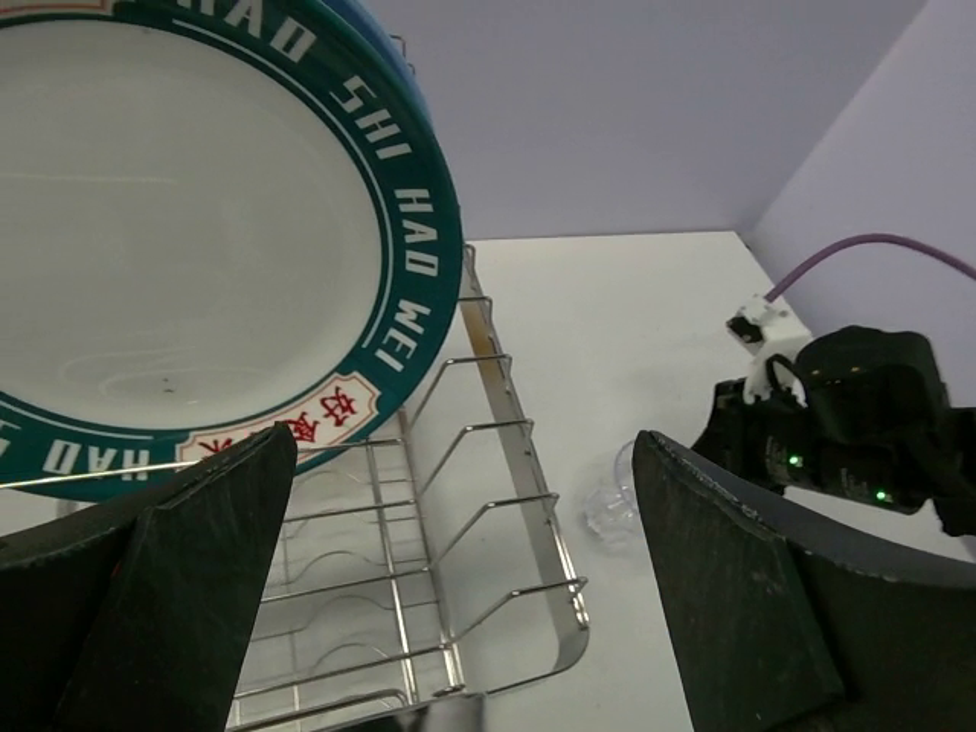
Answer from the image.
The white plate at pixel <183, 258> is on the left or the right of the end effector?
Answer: left
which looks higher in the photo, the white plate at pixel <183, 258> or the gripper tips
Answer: the white plate at pixel <183, 258>
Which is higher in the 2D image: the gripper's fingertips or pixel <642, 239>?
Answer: pixel <642, 239>
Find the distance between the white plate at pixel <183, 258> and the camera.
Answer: 20.5 centimeters
